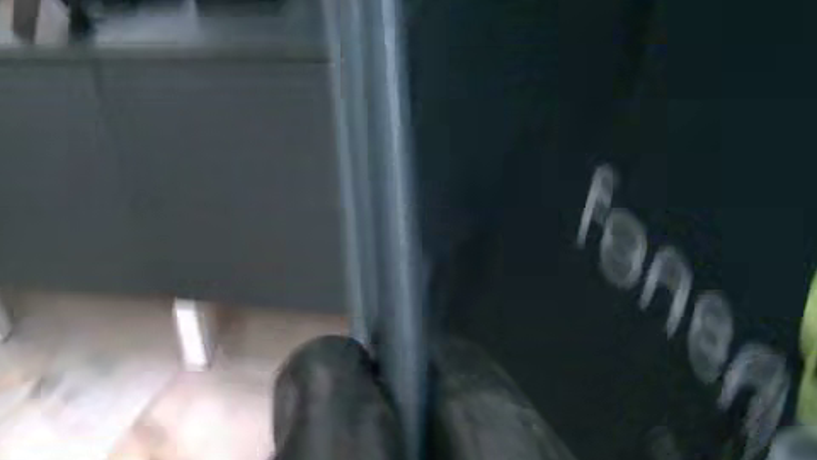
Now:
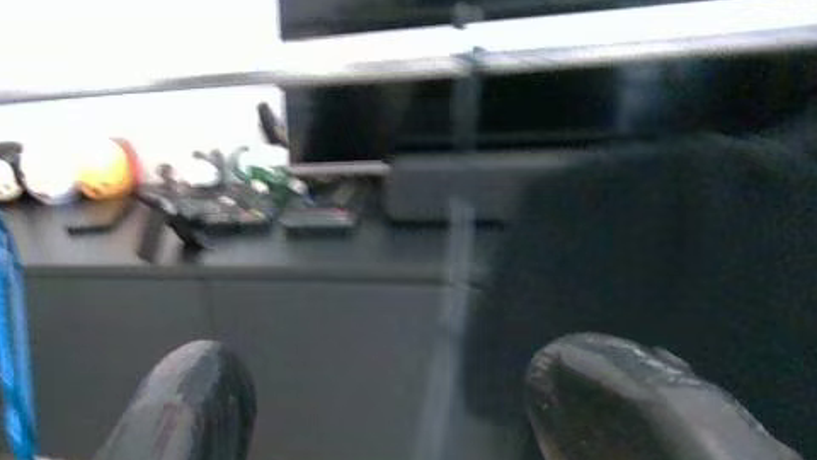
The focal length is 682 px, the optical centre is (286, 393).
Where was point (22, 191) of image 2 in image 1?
out of view
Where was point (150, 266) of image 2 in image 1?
[32, 47]
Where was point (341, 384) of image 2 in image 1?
[270, 196]
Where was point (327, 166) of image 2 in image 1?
out of view
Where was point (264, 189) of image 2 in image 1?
out of view
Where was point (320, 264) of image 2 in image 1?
[236, 42]
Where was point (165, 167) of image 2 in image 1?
out of view
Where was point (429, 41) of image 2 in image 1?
out of view
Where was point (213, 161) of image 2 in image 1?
out of view
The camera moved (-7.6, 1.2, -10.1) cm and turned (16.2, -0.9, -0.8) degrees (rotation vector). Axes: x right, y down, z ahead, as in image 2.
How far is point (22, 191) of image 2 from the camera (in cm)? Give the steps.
Match in image 1: out of view, so can't triangulate
Depth by eye ≈ 122.8 cm
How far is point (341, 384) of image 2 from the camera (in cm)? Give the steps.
Match in image 1: (270, 196)
Lens distortion: small
With the camera's turn undone = (270, 196) rotated by (-16.2, 0.9, 0.8) degrees = (283, 394)
Parallax in x = 283 - 341 = -58 px
Pixels from centre = 283 - 286 = -3 px
Depth = (focal length · move right - pixels from centre · move ahead) / parallax = (682 · (-7.6) - (-3) · (-10.1)) / (-58) = (-5183.2 - 30.3) / (-58) = -5213.5 / (-58) = 89.9 cm
